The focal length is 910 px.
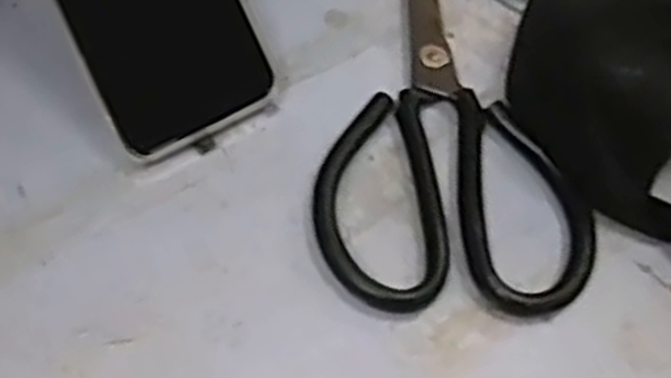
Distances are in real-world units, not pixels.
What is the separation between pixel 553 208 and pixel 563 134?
31 mm

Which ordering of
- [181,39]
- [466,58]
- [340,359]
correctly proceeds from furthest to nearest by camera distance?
1. [466,58]
2. [181,39]
3. [340,359]

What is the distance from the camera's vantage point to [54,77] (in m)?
0.39

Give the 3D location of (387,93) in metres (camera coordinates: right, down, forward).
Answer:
(0.022, -0.041, 0.397)

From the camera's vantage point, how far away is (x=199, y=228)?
0.36 metres

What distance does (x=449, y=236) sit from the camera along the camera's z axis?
36.9cm

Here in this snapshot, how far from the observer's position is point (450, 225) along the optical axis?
37.1cm

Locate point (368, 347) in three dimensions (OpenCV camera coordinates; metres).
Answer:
(0.011, 0.058, 0.348)

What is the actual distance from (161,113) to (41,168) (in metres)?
0.06

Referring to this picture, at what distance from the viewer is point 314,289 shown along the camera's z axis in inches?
14.01

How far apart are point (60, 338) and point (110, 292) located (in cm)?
2.5

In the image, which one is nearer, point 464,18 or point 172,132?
point 172,132

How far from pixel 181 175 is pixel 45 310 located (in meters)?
0.08

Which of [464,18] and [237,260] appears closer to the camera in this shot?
[237,260]

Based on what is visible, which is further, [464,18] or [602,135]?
[464,18]

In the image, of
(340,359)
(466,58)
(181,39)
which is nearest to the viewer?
(340,359)

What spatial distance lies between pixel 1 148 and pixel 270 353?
141 millimetres

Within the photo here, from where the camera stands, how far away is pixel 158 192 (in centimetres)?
36.7

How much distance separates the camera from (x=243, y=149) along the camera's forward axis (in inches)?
15.11

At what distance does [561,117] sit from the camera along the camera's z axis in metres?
0.37

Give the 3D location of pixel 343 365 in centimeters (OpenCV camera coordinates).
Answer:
(0.2, 6.4, 34.2)

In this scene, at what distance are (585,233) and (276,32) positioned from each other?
0.16 meters

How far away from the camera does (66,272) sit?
34.3cm
